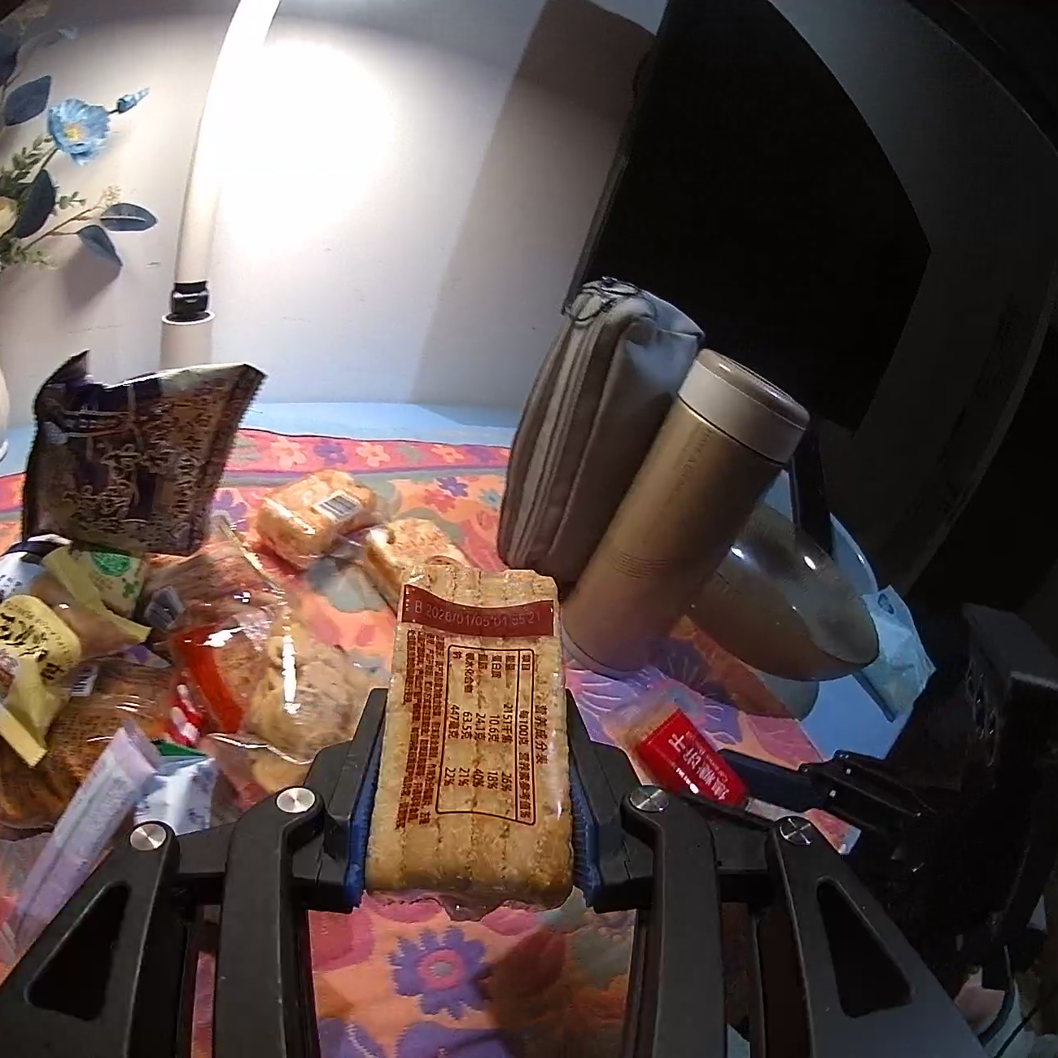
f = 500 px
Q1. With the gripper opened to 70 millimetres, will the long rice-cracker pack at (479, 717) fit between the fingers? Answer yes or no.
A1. Yes.

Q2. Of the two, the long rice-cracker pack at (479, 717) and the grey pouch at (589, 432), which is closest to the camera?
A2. The long rice-cracker pack is in front.

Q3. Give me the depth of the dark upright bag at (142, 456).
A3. The camera is 182 millimetres from the dark upright bag at (142, 456).

